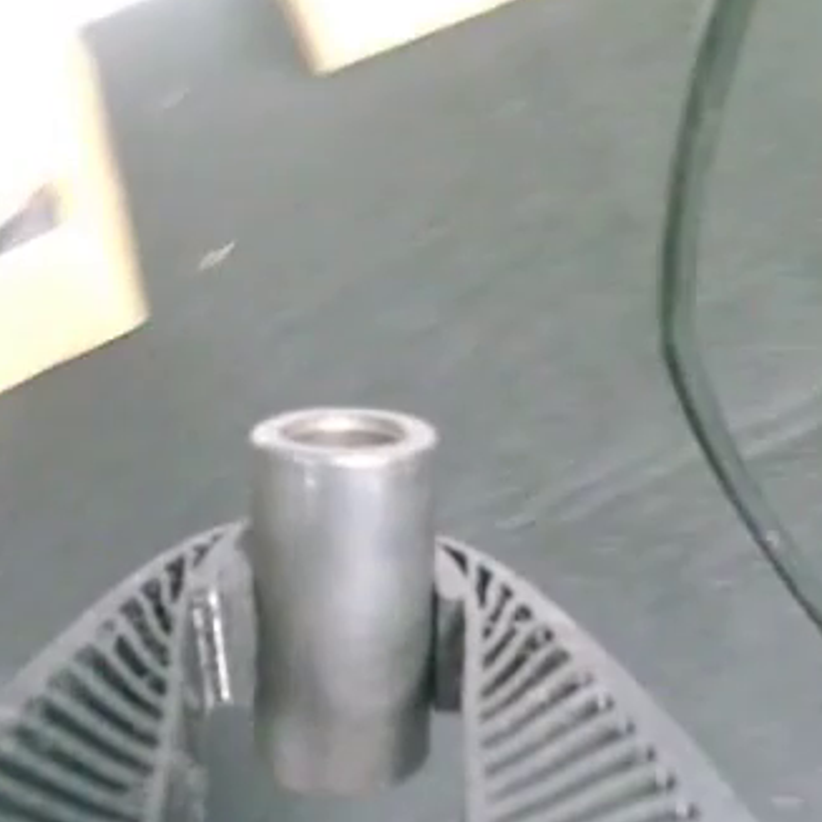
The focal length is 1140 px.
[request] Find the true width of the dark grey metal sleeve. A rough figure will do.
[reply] 2 cm
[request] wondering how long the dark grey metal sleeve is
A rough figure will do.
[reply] 4 cm
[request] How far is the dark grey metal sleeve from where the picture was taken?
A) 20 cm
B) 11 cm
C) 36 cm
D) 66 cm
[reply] B) 11 cm
